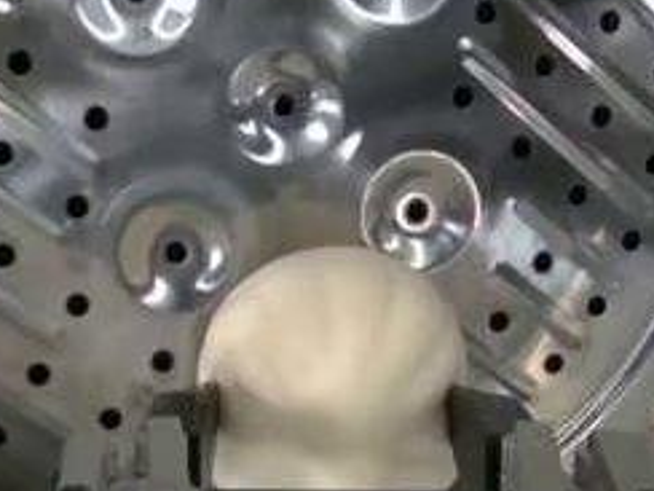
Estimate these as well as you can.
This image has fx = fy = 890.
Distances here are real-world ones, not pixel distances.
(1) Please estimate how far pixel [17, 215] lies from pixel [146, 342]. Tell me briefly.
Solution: Close to 5.2cm.
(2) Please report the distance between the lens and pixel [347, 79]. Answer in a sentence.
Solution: Pixel [347, 79] sits about 25.6cm away.
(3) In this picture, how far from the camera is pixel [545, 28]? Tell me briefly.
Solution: Roughly 26.3cm.
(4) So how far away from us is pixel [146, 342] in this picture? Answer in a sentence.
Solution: It's 26.2cm away.
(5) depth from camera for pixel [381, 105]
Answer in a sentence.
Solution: I'd estimate 26.0cm.
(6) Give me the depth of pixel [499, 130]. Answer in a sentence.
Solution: The camera is 26.9cm from pixel [499, 130].
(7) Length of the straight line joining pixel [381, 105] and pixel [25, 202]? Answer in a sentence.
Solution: My estimate is 10.6cm.
